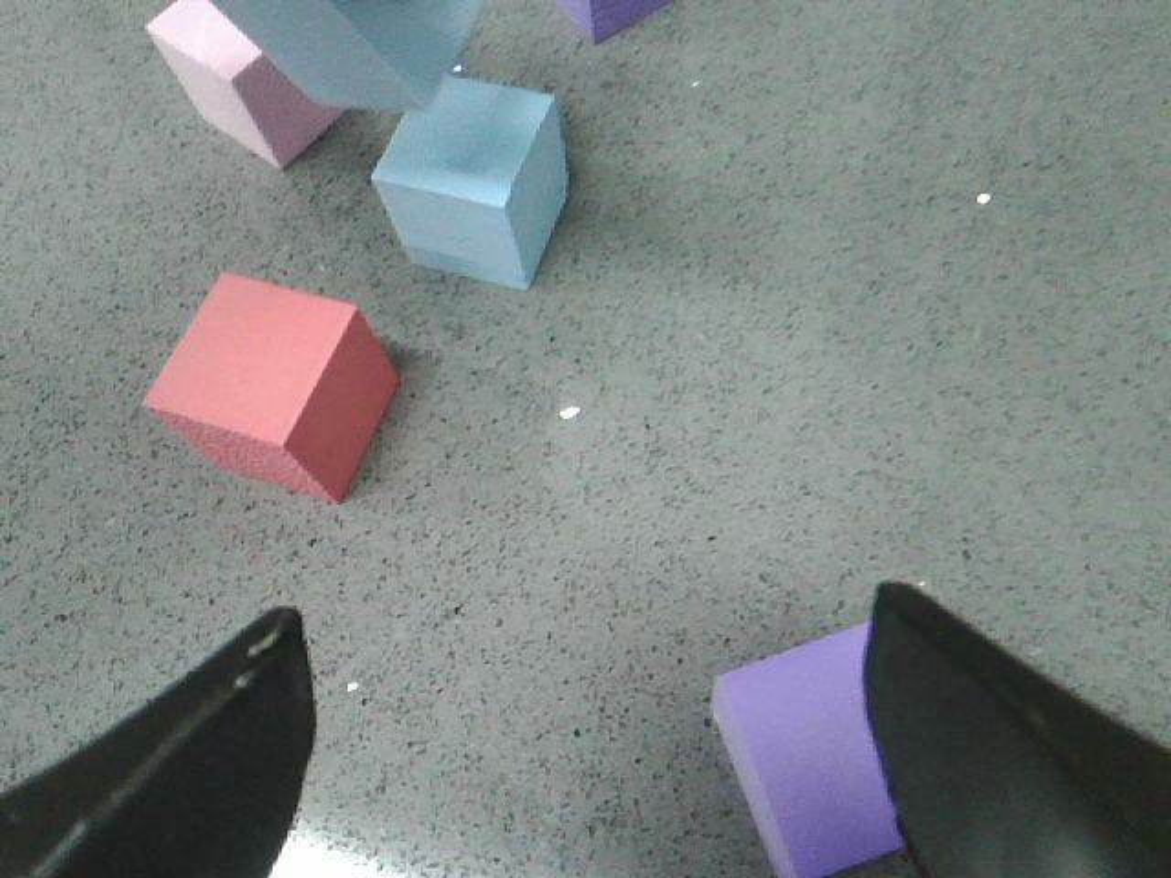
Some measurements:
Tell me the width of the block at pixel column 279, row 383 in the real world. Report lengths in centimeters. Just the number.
8.1
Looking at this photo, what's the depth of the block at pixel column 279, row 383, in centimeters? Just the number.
33.5
